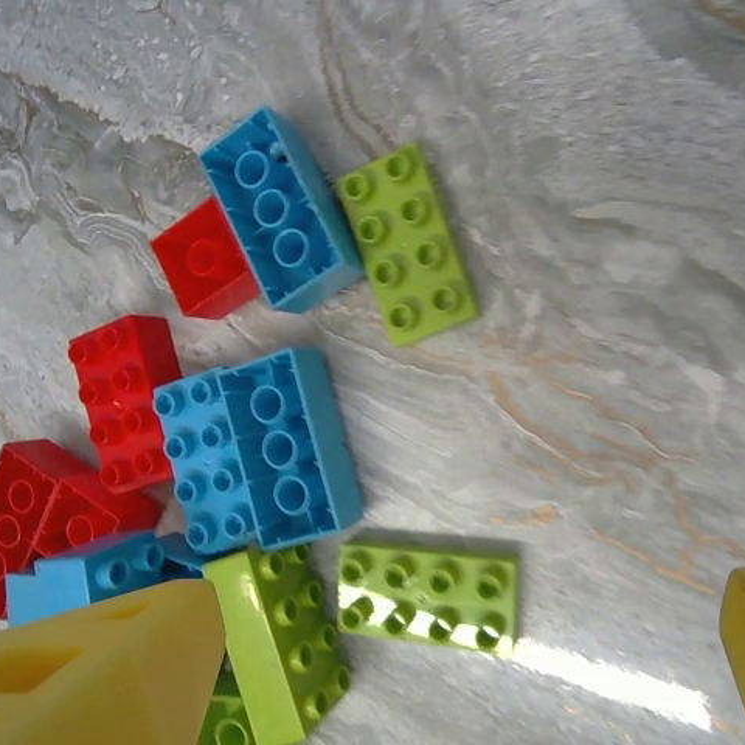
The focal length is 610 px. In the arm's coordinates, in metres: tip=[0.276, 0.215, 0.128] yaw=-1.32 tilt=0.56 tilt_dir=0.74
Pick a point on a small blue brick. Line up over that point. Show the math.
Small blue brick: pixel (267, 179)
Where the gripper would land: (565, 492)
Offset right in the picture ≈ -0.094 m
Offset up in the picture ≈ 0.109 m
Picture right, in the arm's axes = (cos(yaw), sin(yaw)) = (cos(-1.32), sin(-1.32)) = (0.248, -0.969)
Picture up, in the arm's axes = (-sin(yaw), cos(yaw)) = (0.969, 0.248)
Move = offset right × picture right + offset up × picture up = -0.094 × (0.248, -0.969) + 0.109 × (0.969, 0.248) = (0.082, 0.118) m
Target = tip + move = (0.276, 0.215) + (0.082, 0.118) = (0.358, 0.333) m
Length of the move = √(0.082² + 0.118²) = 0.144 m
Lined up before the move (within 0.02 m)? 0.144 ≥ 0.02, so no
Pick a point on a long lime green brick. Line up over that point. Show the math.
Long lime green brick: pixel (419, 278)
Where the gripper would land: (565, 492)
Offset right in the picture ≈ -0.045 m
Offset up in the picture ≈ 0.074 m
Picture right, in the arm's axes = (cos(yaw), sin(yaw)) = (cos(-1.32), sin(-1.32)) = (0.248, -0.969)
Picture up, in the arm's axes = (-sin(yaw), cos(yaw)) = (0.969, 0.248)
Move = offset right × picture right + offset up × picture up = -0.045 × (0.248, -0.969) + 0.074 × (0.969, 0.248) = (0.061, 0.062) m
Target = tip + move = (0.276, 0.215) + (0.061, 0.062) = (0.337, 0.277) m
Length of the move = √(0.061² + 0.062²) = 0.087 m
Lined up before the move (within 0.02 m)? 0.087 ≥ 0.02, so no
